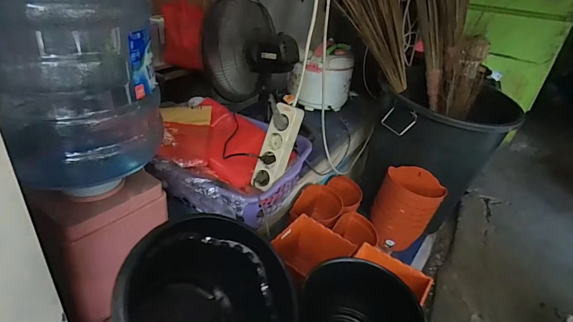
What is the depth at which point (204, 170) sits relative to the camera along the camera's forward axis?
0.816 metres

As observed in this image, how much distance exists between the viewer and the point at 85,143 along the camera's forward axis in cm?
53.6

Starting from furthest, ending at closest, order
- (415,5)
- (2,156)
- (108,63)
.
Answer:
1. (415,5)
2. (108,63)
3. (2,156)

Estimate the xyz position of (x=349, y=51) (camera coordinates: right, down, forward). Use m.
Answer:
(0.250, -0.436, 1.381)

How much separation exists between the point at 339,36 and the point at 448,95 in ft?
1.837

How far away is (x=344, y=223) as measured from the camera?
114.6cm

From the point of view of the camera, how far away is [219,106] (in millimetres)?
999

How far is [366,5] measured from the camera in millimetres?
1050

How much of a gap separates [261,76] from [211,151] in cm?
37.8

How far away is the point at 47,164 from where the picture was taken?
59.0cm

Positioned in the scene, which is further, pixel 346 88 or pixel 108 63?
pixel 346 88

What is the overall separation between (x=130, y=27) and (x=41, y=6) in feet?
0.353

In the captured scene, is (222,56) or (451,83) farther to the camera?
(451,83)

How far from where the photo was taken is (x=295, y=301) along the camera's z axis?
48.3 centimetres

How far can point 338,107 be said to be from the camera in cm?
144.4

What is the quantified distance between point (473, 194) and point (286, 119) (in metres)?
2.067

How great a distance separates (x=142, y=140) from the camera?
23.15 inches

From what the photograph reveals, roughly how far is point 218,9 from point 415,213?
90.3 centimetres

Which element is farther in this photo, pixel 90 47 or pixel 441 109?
pixel 441 109

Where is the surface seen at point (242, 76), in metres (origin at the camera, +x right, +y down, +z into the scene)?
(-0.139, -0.265, 1.090)

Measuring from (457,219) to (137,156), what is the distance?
227.5cm

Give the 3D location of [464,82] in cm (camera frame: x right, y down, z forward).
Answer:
(62.6, -27.5, 122.0)

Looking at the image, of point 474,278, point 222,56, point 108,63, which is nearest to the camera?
point 108,63
